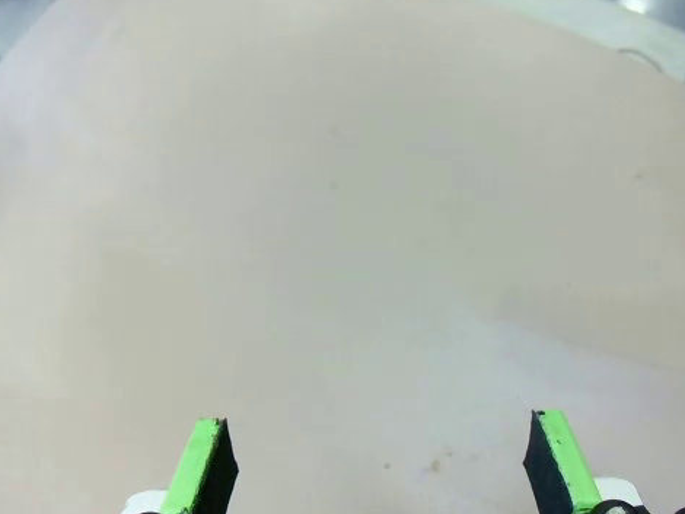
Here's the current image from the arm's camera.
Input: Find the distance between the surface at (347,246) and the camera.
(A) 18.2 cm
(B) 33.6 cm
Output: B
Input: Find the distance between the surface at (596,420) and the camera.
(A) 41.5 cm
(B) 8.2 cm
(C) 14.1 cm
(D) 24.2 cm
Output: D
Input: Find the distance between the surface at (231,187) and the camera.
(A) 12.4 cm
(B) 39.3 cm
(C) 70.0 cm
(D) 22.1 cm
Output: B
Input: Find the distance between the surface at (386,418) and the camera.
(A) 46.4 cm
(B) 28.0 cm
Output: B
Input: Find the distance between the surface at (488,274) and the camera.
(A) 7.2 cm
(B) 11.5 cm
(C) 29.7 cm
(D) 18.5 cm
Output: C
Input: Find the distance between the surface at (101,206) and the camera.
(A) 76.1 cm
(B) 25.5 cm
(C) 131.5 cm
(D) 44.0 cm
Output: D
